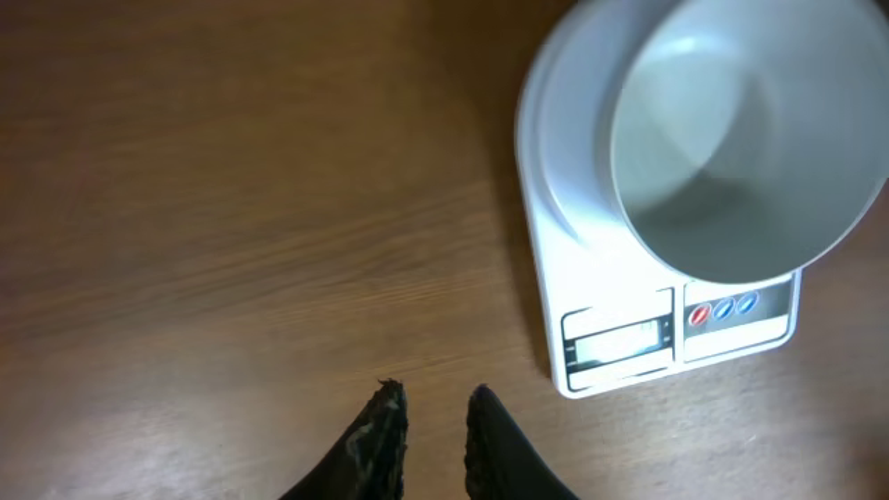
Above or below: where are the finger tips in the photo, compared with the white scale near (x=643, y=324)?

In the photo, the finger tips are below the white scale near (x=643, y=324).

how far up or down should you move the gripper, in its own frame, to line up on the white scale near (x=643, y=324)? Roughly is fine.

For the arm to point straight at the white scale near (x=643, y=324), its up/down shift in the tool frame is 8 centimeters down.

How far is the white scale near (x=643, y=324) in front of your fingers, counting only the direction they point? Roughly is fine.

Only counting the approach direction, the white scale is forward of the fingertip plane by 15 centimeters.

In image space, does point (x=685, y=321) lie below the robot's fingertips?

No.

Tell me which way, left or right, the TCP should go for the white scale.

The side of the gripper that the white scale is on is the right.

